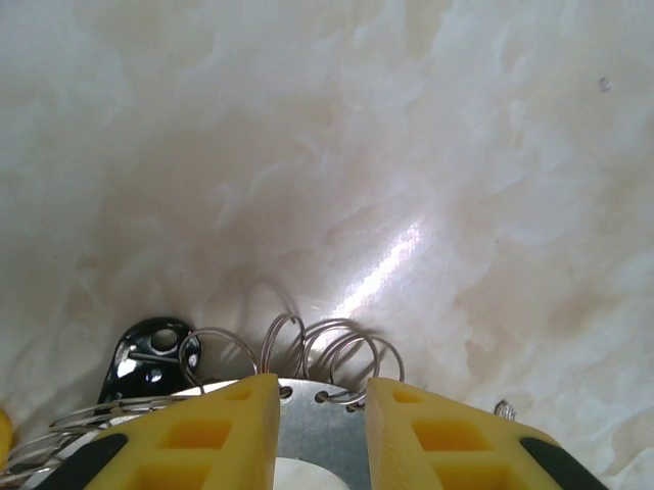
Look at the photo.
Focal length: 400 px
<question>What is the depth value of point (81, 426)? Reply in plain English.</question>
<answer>Point (81, 426) is at a depth of 10.7 centimetres.</answer>
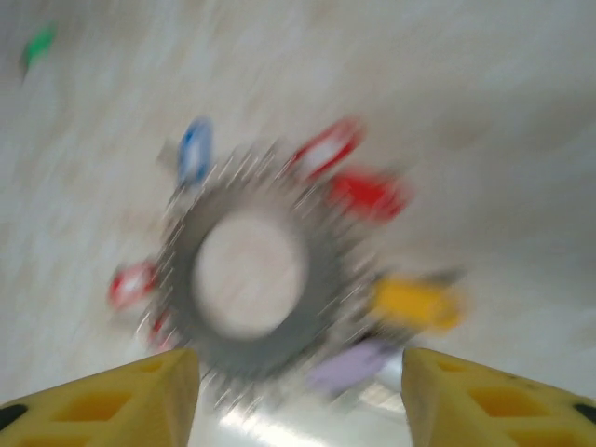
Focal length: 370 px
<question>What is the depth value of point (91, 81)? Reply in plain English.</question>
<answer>Point (91, 81) is at a depth of 36.0 centimetres.</answer>
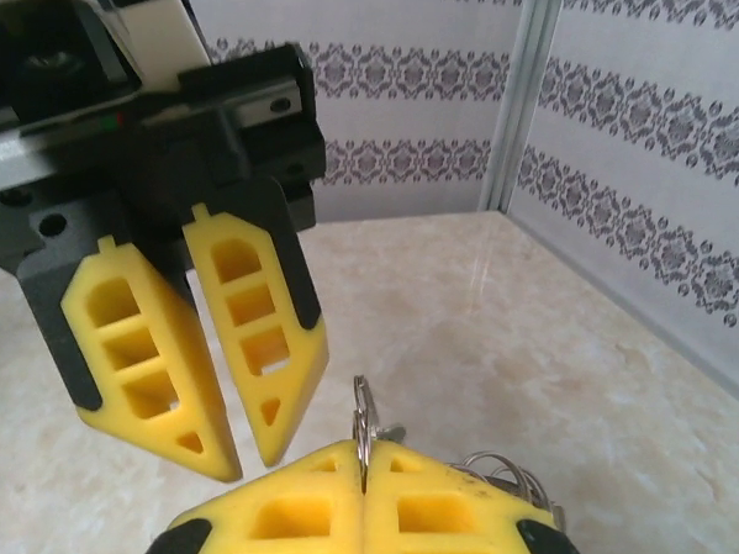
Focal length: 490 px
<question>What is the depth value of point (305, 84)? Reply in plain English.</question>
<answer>Point (305, 84) is at a depth of 13.6 centimetres.</answer>
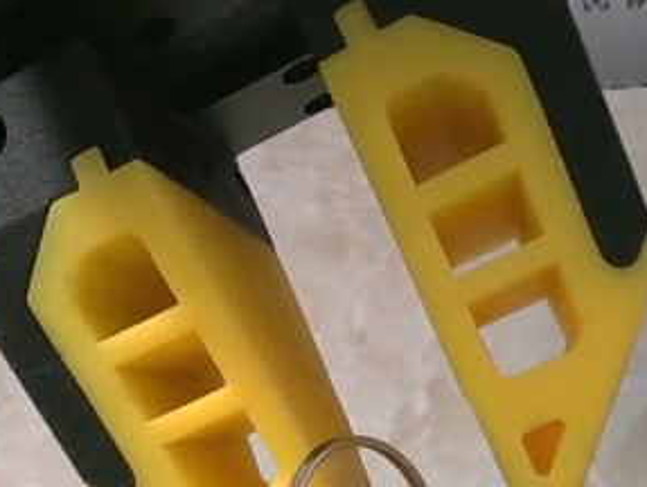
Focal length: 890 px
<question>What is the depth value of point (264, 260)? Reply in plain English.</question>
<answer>Point (264, 260) is at a depth of 14.1 centimetres.</answer>
